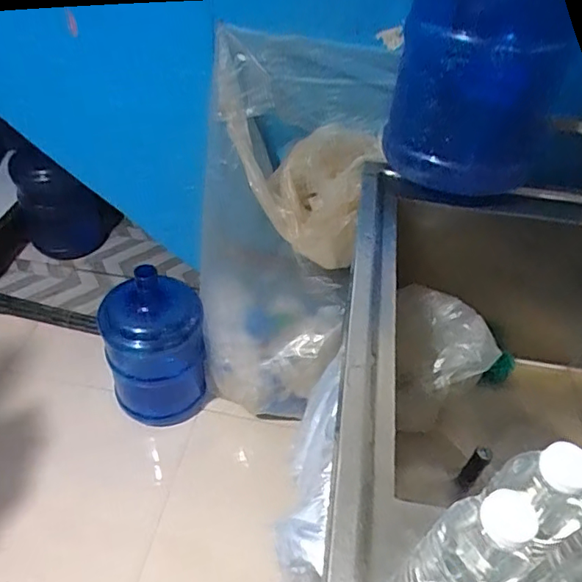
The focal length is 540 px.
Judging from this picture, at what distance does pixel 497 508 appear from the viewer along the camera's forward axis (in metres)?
0.327

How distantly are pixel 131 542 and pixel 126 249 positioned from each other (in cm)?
104.8

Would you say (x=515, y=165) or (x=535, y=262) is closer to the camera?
(x=515, y=165)

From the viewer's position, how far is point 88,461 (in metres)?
1.621

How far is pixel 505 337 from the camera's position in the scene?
1.160m

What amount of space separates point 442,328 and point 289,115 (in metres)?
0.548

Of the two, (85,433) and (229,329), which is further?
(85,433)

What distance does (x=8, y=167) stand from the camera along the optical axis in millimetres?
1894

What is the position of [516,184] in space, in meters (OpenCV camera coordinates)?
(0.402, -0.190, 0.969)

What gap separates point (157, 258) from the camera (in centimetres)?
216.3

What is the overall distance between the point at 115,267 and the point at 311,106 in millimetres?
1324

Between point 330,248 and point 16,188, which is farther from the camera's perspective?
point 16,188

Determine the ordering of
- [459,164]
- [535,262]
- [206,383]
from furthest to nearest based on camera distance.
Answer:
[206,383]
[535,262]
[459,164]

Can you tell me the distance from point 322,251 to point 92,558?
122.1 cm

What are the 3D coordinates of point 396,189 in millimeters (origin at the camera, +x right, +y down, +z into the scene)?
(178, -170, 919)

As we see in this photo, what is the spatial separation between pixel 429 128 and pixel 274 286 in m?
0.620

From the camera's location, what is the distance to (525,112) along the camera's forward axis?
88.9cm

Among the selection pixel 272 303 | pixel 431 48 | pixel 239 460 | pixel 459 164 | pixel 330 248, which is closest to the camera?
pixel 431 48

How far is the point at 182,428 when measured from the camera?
5.390 feet

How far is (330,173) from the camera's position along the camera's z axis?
1184 mm

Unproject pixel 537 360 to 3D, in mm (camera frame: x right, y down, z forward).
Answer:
(522, 147, 1153)

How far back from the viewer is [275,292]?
4.475 feet

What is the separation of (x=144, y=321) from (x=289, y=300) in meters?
0.369
